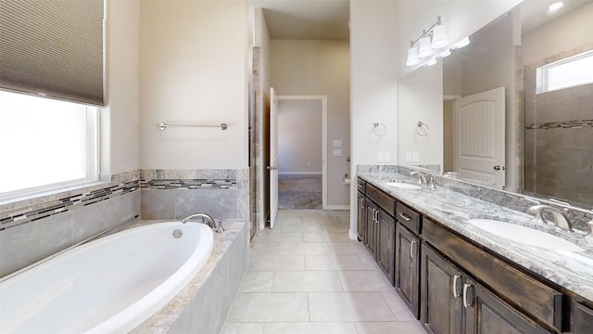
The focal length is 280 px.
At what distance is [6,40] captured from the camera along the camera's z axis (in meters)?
1.40

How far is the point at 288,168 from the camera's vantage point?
1081 centimetres

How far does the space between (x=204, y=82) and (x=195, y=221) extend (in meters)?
1.36

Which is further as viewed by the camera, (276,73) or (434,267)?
(276,73)

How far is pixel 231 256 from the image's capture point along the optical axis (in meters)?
2.13

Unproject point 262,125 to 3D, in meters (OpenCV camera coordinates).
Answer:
(-0.51, -0.62, 4.14)

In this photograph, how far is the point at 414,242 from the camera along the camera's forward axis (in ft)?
6.10

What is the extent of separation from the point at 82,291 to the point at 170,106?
1698 millimetres

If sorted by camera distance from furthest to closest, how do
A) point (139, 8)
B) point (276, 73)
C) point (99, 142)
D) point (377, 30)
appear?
point (276, 73) → point (377, 30) → point (139, 8) → point (99, 142)

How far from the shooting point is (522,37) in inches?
66.1

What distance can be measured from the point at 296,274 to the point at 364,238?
973mm

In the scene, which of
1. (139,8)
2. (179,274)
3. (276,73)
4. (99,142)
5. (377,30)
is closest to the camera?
(179,274)

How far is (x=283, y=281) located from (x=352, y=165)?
1.74m

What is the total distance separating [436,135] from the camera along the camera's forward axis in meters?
2.83

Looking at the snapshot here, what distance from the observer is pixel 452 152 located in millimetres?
2461

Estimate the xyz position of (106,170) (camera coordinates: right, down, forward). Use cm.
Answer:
(-157, 3, 228)

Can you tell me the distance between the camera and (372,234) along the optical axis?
2850 mm

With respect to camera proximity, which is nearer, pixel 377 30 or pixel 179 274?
pixel 179 274

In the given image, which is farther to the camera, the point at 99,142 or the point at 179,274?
the point at 99,142

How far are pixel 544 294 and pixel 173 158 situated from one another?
2.79 metres

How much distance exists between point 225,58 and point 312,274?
7.44ft

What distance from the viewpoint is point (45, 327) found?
4.73ft

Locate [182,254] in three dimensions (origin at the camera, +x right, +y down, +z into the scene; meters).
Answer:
(-0.95, 0.73, 2.30)
